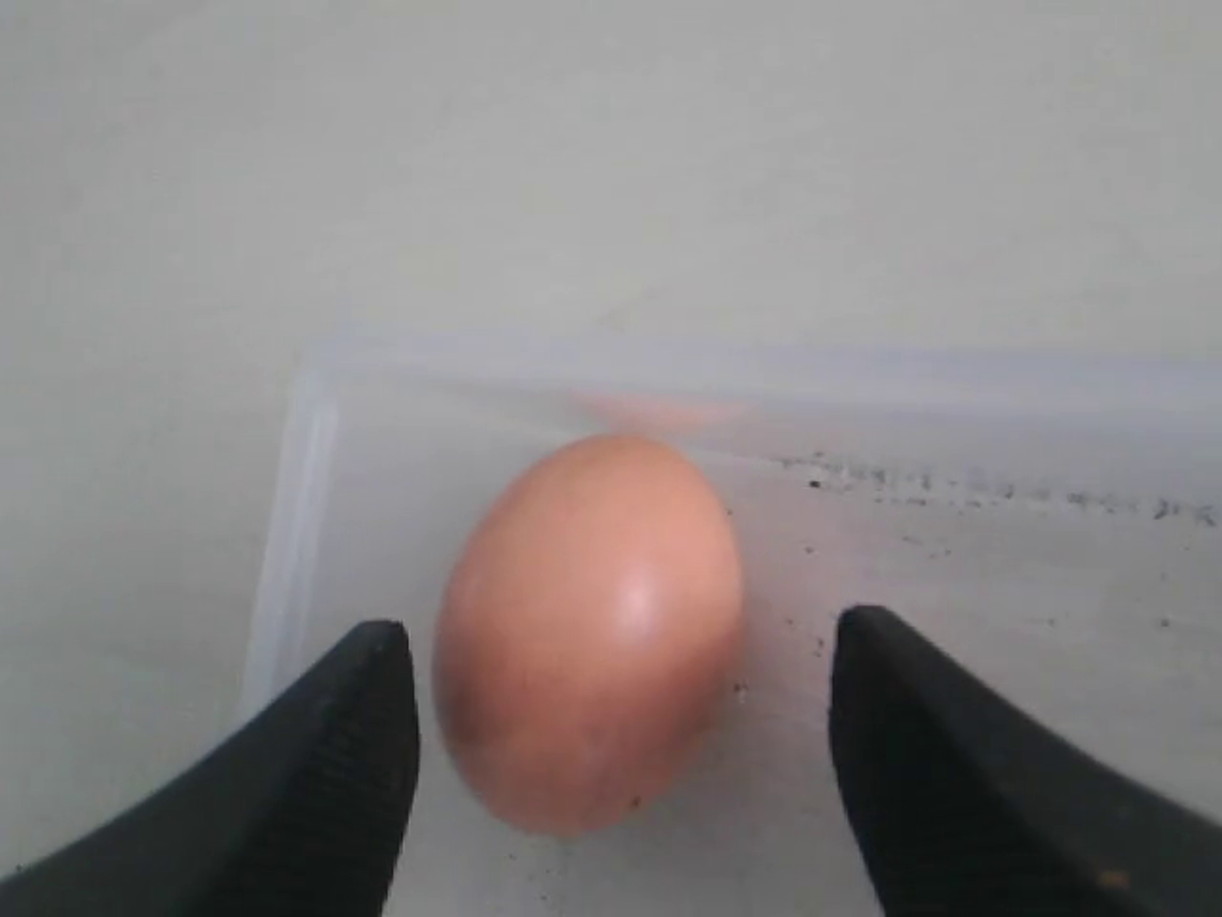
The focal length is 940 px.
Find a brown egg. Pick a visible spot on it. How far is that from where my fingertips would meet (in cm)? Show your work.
Where the fingertips would meet: pixel (620, 687), depth ≈ 12.0 cm
Brown egg: pixel (592, 621), depth ≈ 11.3 cm
Ahead = object depth − fingertip depth = 11.3 − 12.0 = -0.7 cm
Right of the fingertips ≈ -0.3 cm
Down from the fingertips ≈ -1.0 cm
Total distance = √(ahead² + right² + down²) = √((-0.7)² + (-0.3)² + (-1.0)²) = 1.3 cm
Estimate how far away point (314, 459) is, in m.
0.215
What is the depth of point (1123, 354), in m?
0.129
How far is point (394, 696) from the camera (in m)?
0.109
